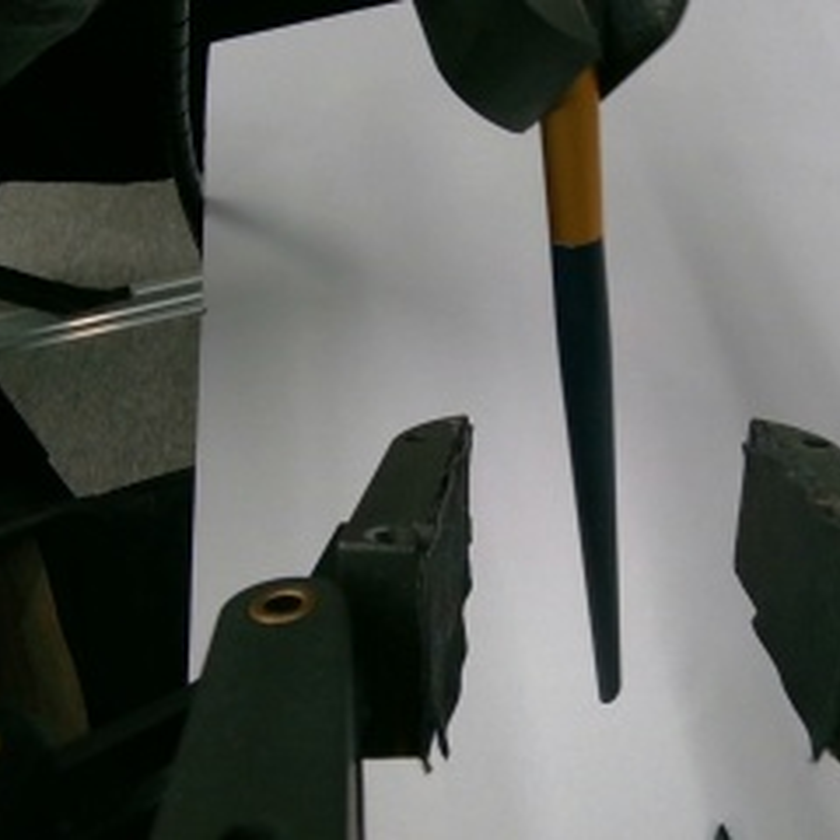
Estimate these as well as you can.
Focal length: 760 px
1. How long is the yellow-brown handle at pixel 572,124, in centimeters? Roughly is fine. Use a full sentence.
A ruler laid along the yellow-brown handle at pixel 572,124 would read about 2 cm.
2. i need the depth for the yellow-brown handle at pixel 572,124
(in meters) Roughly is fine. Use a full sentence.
The distance from the camera to the yellow-brown handle at pixel 572,124 is 0.09 m.
